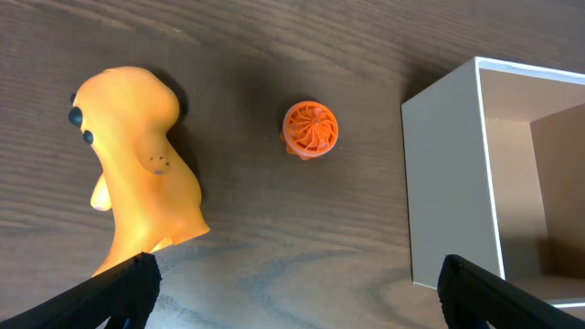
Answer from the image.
pixel (263, 159) depth value: 27.7 cm.
pixel (376, 195) behind pixel (62, 163) (depth): 6.3 cm.
3D dist pixel (263, 159) to pixel (430, 238): 16.9 cm.
depth to pixel (436, 123): 27.1 cm.
camera depth of pixel (237, 18): 29.9 cm.
estimated depth of pixel (430, 238): 27.0 cm.
pixel (566, 280) z distance from camera: 31.0 cm.
pixel (566, 280) / pixel (237, 18) distance: 43.7 cm.
